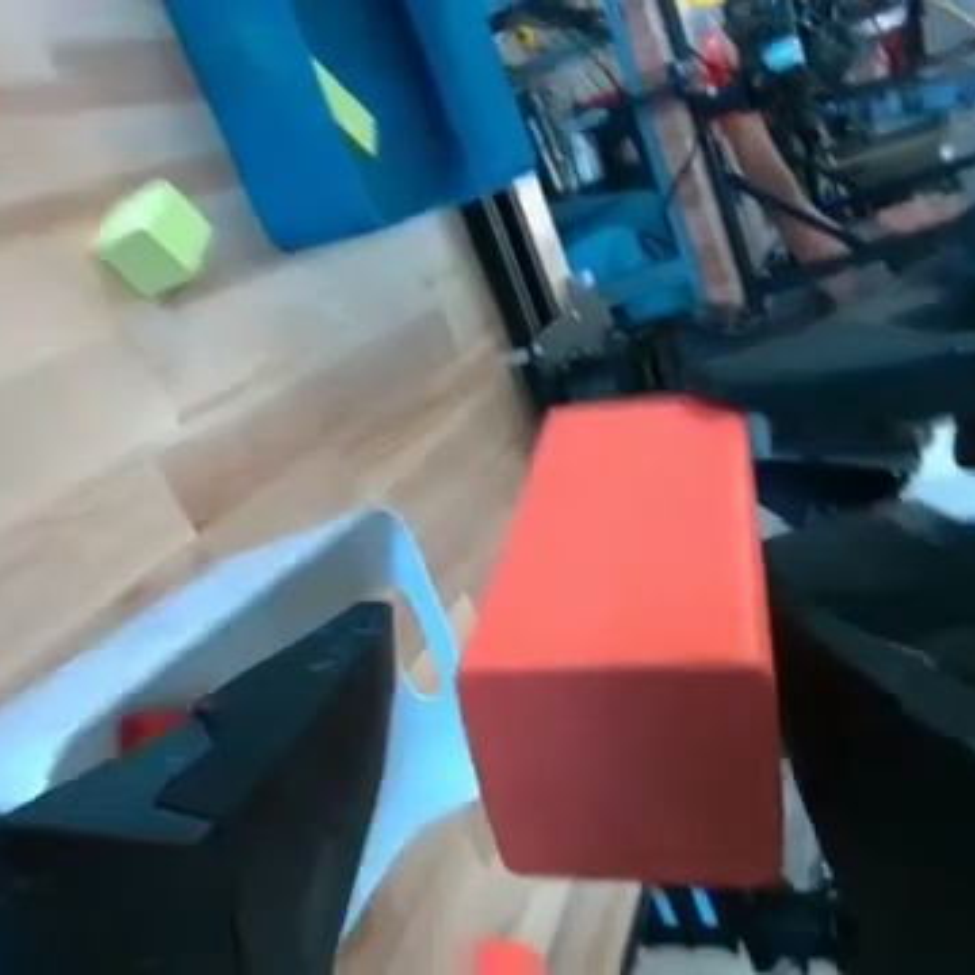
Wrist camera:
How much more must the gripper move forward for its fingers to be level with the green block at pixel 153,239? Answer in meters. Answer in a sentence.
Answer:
The axial distance from the jaws to the green block at pixel 153,239 is 0.27 m.
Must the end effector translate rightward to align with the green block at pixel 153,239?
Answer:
No
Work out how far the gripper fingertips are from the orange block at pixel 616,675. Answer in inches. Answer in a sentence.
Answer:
The orange block at pixel 616,675 sits 1 in from the gripper's fingertips.
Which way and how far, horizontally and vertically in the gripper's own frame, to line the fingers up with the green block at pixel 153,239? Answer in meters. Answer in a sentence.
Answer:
The in-plane displacement from the gripper axis to the green block at pixel 153,239 amounts to 0.16 m to the left and 0.03 m up.
